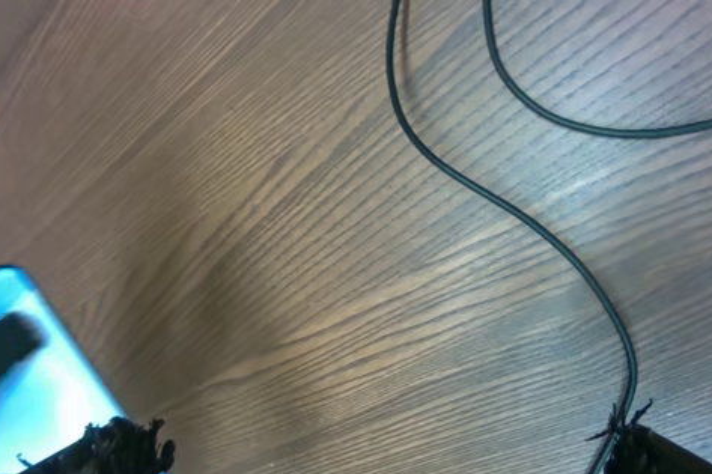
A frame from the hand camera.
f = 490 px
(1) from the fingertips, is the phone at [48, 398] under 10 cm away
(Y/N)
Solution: N.
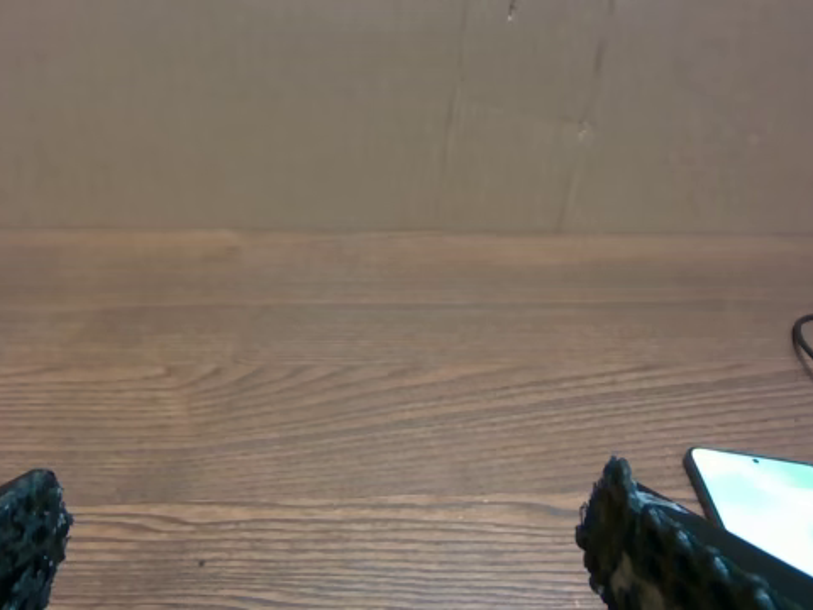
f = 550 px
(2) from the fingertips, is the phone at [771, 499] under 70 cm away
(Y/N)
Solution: Y.
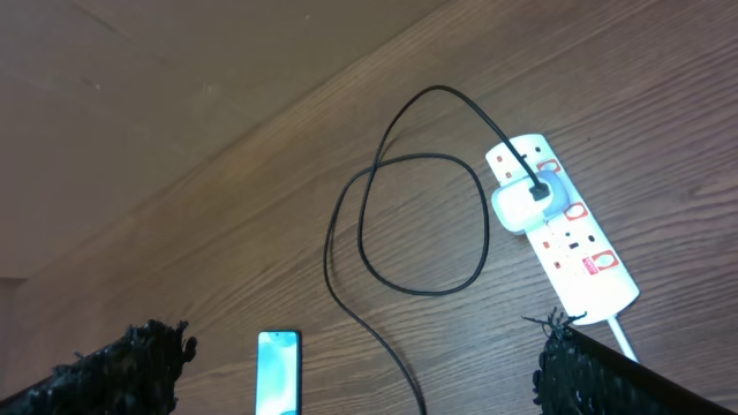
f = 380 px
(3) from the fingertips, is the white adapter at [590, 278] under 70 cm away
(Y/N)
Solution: Y.
